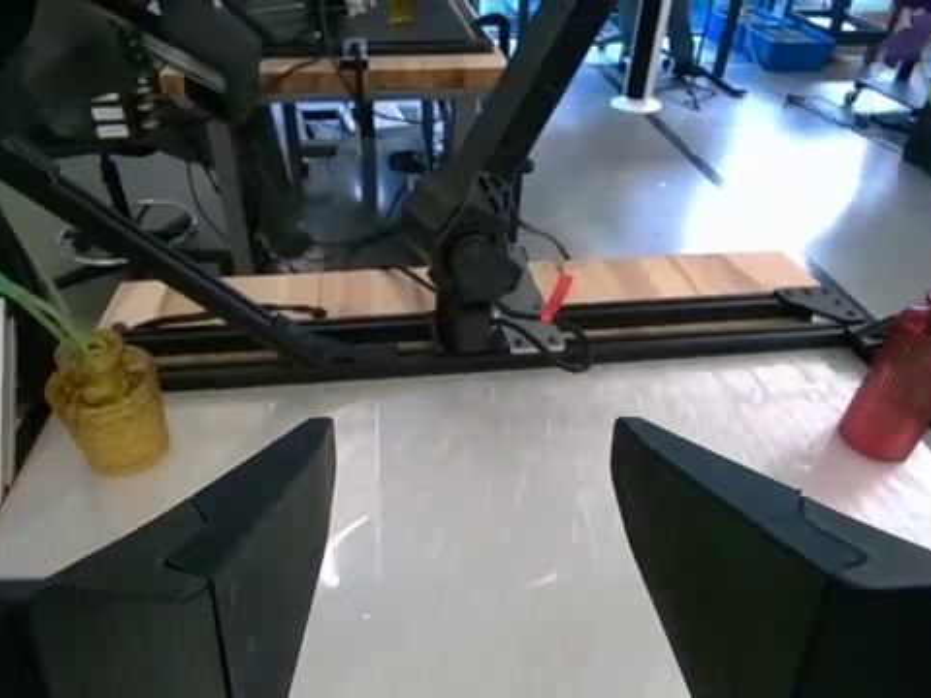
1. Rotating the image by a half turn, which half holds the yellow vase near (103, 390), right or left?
right
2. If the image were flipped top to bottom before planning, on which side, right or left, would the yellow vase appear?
left
